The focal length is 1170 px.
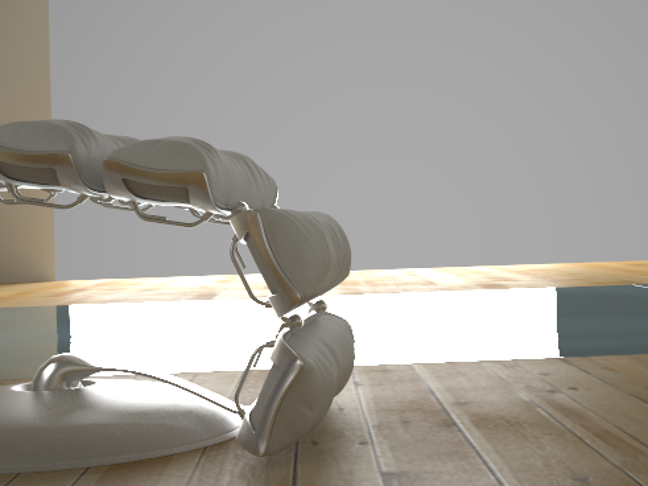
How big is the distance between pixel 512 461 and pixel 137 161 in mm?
554

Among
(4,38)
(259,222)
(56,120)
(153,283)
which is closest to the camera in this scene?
(259,222)

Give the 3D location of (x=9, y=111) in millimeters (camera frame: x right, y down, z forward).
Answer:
(-1941, -816, 7341)

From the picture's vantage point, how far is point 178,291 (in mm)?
5556

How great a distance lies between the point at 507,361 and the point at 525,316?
3.55 ft

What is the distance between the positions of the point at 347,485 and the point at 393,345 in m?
1.44

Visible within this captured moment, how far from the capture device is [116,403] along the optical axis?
1.56 metres

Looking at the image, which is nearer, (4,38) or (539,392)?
(539,392)

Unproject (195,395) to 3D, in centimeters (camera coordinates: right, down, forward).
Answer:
(-17, 21, 163)

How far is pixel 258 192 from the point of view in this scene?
1724 mm

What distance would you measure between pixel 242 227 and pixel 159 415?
313 millimetres

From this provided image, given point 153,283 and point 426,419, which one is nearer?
point 426,419

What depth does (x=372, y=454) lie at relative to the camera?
141cm

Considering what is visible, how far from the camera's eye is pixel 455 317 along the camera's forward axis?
341 cm

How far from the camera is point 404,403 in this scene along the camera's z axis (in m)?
1.81

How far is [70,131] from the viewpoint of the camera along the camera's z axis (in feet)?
4.70

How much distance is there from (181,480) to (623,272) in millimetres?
4805

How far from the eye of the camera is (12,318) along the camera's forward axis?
4048 millimetres

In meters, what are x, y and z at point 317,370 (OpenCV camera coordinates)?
(-0.01, 0.15, 1.39)

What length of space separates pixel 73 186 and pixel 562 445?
0.67m

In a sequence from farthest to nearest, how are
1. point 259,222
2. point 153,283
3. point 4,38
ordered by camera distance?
point 4,38
point 153,283
point 259,222

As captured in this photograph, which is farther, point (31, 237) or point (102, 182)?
point (31, 237)

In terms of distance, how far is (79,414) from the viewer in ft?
4.96
